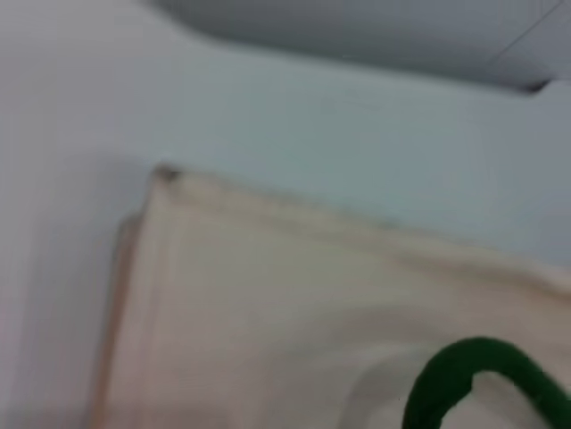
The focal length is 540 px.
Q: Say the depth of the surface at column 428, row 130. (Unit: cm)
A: roughly 40.7 cm
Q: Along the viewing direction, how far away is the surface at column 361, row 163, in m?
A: roughly 0.377 m
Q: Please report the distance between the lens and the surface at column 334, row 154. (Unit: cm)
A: roughly 37.1 cm
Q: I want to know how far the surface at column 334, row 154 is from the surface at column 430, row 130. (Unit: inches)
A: roughly 3.4 in
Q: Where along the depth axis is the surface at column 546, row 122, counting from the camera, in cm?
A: roughly 45.0 cm
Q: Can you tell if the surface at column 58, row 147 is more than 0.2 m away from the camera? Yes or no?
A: yes
